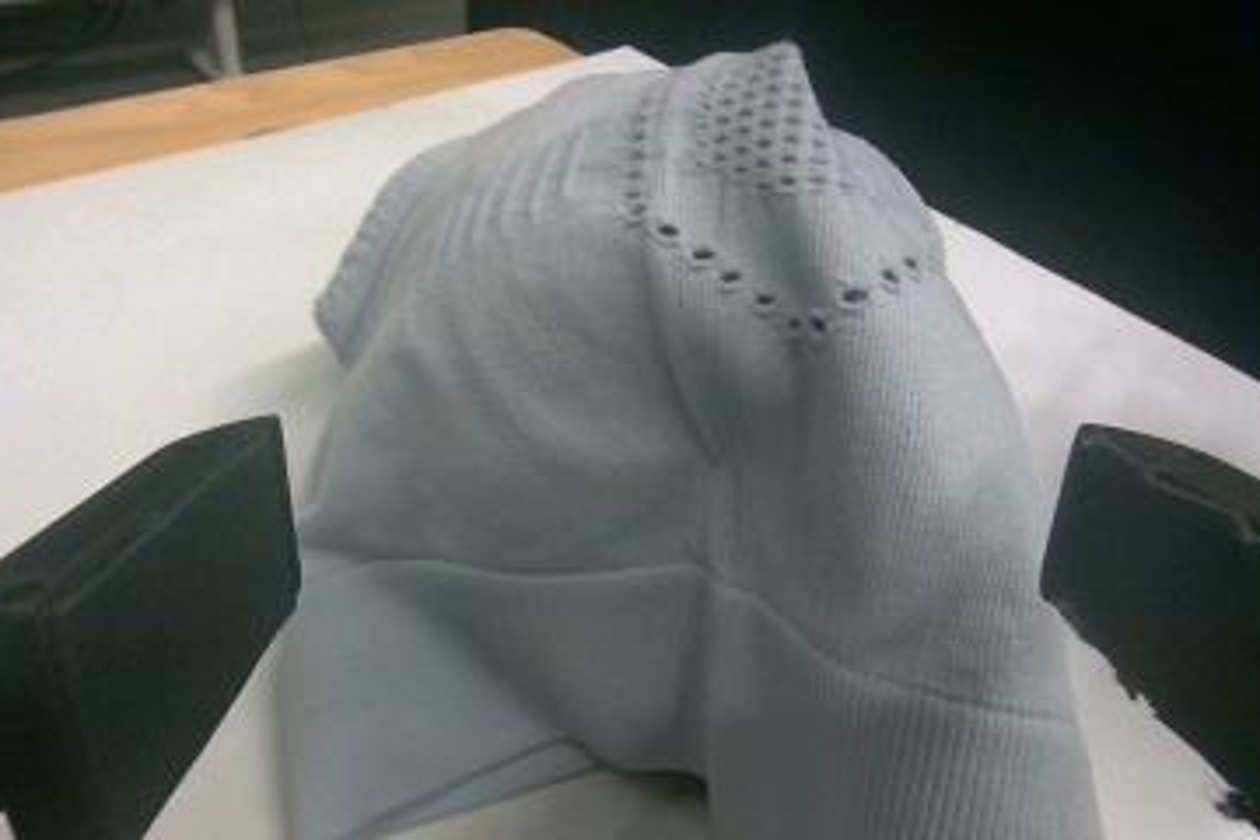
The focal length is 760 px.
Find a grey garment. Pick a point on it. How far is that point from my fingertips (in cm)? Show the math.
Where the fingertips would meet: at (663, 472), depth ≈ 11.4 cm
Grey garment: at (666, 526), depth ≈ 14.1 cm
Ahead = object depth - fingertip depth = 14.1 - 11.4 = 2.7 cm
Right of the fingertips ≈ 0.3 cm
Down from the fingertips ≈ 1.2 cm
Distance = √(ahead² + right² + down²) = √(2.7² + 0.3² + 1.2²) = 3.0 cm
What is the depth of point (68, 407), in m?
0.230
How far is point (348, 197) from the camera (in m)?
0.334
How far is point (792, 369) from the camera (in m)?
0.117
